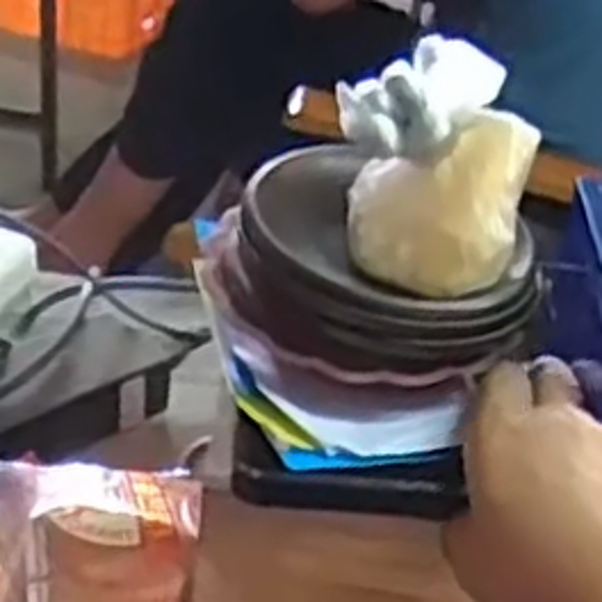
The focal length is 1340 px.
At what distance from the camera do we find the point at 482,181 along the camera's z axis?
49.2 cm

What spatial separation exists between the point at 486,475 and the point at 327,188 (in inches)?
6.41

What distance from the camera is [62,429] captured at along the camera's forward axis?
2.179ft

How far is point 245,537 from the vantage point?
1.739ft

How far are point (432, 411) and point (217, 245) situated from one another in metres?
0.111

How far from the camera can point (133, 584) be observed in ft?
1.735

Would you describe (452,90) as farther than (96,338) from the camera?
No

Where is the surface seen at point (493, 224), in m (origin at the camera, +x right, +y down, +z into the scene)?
(0.070, -0.028, 0.490)

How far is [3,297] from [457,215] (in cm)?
35.0

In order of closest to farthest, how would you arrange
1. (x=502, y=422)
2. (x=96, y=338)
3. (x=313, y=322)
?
(x=502, y=422), (x=313, y=322), (x=96, y=338)

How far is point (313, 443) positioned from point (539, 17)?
98.1 centimetres

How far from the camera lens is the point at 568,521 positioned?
0.397 metres

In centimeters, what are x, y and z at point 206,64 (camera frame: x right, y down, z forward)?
(-11.7, -29.3, 172.4)

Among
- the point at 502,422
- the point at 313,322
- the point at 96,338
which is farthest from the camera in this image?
the point at 96,338

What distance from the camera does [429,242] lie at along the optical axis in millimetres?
498

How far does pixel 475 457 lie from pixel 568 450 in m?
0.034

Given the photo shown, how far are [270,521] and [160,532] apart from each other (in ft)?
0.145

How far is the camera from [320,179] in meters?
0.550

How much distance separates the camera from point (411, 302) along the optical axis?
1.641ft

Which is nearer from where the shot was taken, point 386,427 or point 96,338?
point 386,427

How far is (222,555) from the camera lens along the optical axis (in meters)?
0.535

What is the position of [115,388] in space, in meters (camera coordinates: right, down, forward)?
(-0.094, 0.045, 0.680)

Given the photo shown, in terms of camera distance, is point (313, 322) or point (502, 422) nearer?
point (502, 422)
